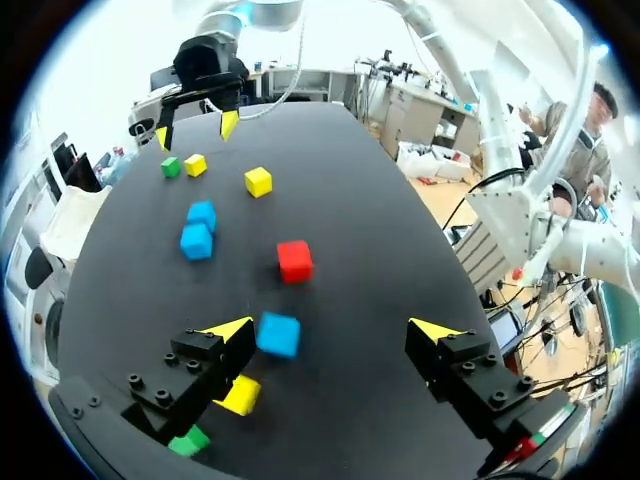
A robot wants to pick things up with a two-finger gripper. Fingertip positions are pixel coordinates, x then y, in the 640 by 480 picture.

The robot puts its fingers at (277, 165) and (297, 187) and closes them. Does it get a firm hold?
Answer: No

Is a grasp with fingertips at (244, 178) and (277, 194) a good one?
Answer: Yes

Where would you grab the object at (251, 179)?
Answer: [[244, 193], [273, 180]]

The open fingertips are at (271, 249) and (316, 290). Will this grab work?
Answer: Yes

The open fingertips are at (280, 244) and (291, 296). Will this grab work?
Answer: Yes

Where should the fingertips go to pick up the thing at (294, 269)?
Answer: [[270, 271], [318, 262]]

